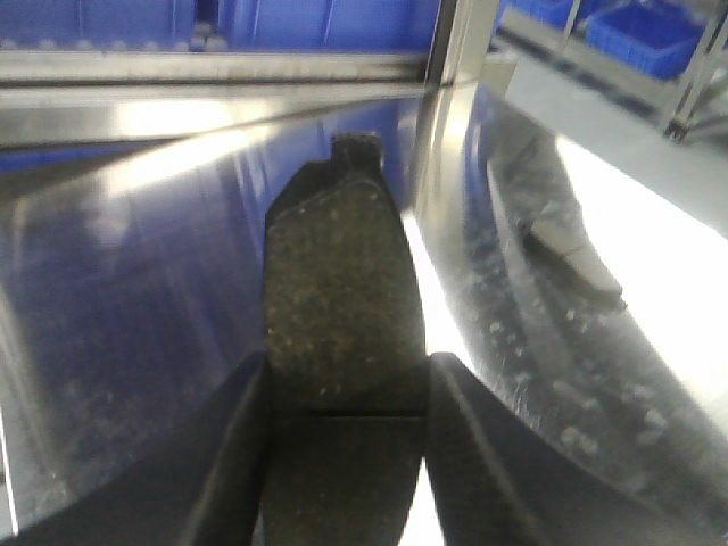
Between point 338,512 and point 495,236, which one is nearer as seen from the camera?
point 338,512

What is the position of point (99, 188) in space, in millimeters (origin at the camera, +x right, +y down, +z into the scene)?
(-238, -56, 533)

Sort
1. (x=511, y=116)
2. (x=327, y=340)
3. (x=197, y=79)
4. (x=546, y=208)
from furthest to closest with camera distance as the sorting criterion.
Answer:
1. (x=511, y=116)
2. (x=197, y=79)
3. (x=546, y=208)
4. (x=327, y=340)

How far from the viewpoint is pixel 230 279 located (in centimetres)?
45.5

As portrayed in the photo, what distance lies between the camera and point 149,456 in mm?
80

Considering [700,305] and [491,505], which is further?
[700,305]

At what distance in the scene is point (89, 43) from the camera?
640 millimetres

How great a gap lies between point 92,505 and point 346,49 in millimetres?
752

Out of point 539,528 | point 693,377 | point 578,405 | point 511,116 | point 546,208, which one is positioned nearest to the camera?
point 539,528

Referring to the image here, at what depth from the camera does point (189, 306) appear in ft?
1.401

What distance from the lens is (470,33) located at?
72.8 cm

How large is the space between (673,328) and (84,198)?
52.0 centimetres

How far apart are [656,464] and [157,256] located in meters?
0.394

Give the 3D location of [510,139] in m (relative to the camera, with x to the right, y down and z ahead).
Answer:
(0.191, -0.130, 0.676)

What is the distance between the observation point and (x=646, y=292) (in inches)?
19.06

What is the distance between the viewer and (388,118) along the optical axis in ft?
2.270

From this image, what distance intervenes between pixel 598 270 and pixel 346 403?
1.425 ft

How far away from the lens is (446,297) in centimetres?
45.8

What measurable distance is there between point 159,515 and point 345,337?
52mm

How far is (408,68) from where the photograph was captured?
78.6 centimetres

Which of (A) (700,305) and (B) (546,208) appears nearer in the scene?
(A) (700,305)

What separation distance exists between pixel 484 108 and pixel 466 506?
0.704 metres

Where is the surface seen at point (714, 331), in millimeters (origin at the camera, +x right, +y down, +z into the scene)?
(293, 68, 455)
